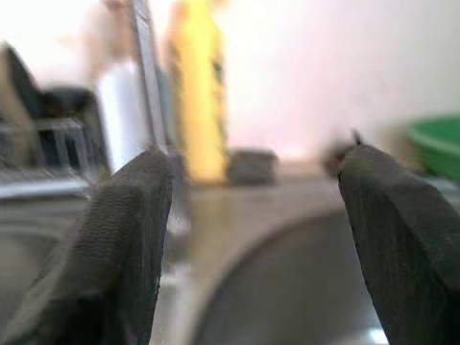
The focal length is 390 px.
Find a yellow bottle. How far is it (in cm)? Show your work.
Location: (198, 86)
Edge pixels: (171, 82), (225, 83)
Size in pixels = sqrt((225 - 171)^2 + (83 - 82)^2) = 54 px
Physical size ≈ 5.7 cm
Distance = focal length * physical size / size in pixels = 390 * 5.7 / 54 = 41.2 cm
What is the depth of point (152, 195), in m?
0.07
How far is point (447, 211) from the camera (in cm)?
6.7
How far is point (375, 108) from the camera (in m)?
0.45
